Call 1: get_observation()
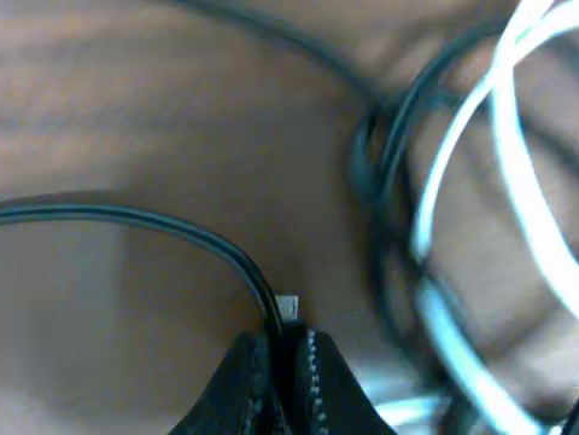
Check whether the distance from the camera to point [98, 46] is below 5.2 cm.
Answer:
No.
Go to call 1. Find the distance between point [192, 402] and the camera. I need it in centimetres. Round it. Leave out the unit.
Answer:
10
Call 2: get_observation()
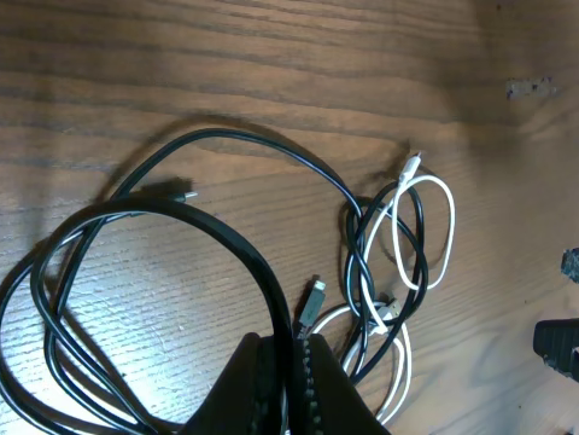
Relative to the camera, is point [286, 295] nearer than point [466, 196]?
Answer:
Yes.
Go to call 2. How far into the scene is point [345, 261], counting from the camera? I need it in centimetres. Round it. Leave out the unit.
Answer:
25
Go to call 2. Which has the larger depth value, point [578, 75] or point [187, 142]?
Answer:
point [578, 75]
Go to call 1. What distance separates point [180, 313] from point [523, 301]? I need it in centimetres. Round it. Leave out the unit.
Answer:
9
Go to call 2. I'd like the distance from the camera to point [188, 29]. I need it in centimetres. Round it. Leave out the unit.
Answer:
18
